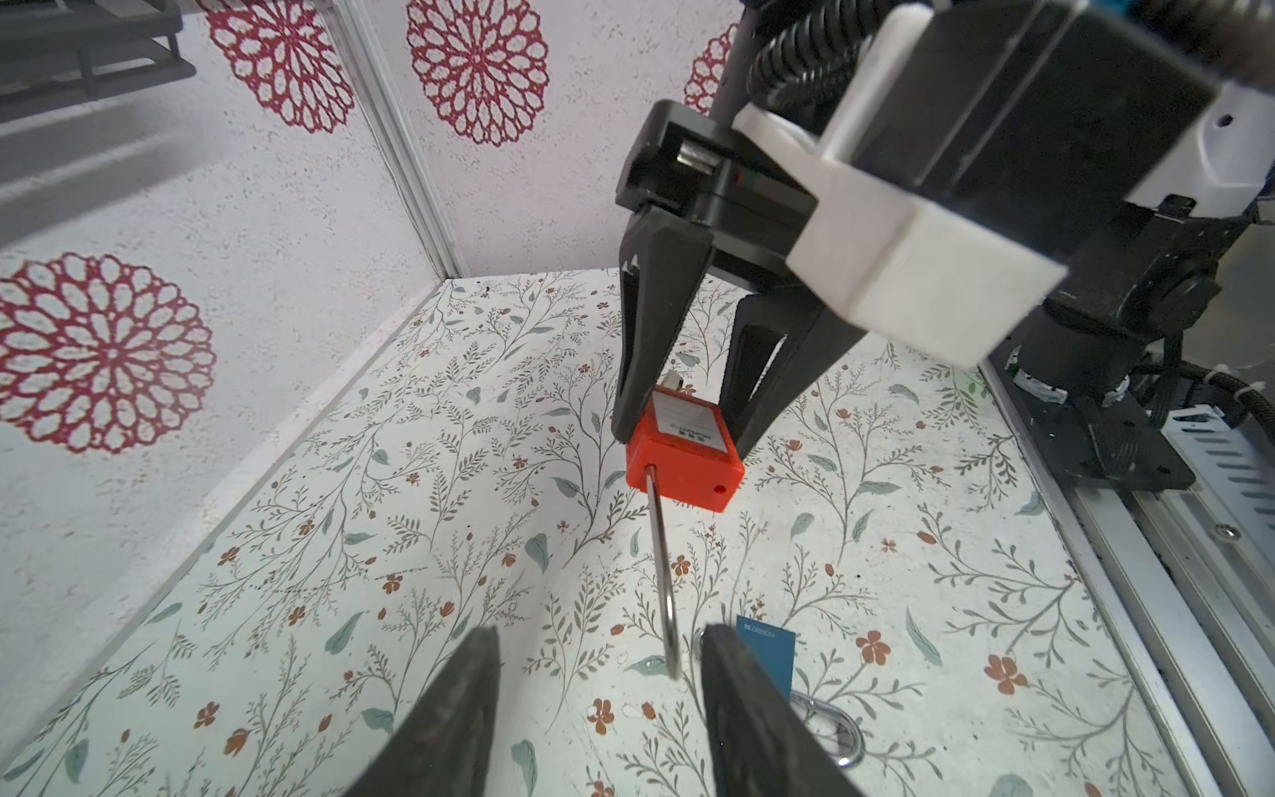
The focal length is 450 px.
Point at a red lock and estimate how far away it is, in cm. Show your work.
Location: (679, 441)
Edges: (634, 433), (745, 469)
Size in pixels = sqrt((745 - 634)^2 + (469 - 433)^2) = 117 px
Actual size ≈ 4.0 cm
Depth = focal length * actual size / size in pixels = 450 * 4.0 / 117 = 15.4 cm
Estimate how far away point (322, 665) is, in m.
0.332
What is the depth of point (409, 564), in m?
0.379
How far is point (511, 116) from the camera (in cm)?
65.7
